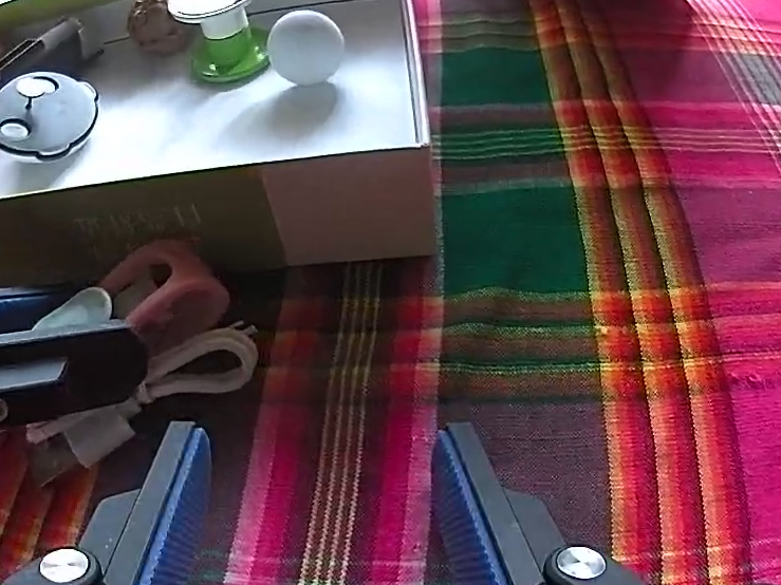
To fit around the white ball seen at (x=304, y=46), the fingers should spread one inch.
The plaid cloth seen at (x=756, y=299) sits five inches from the camera.
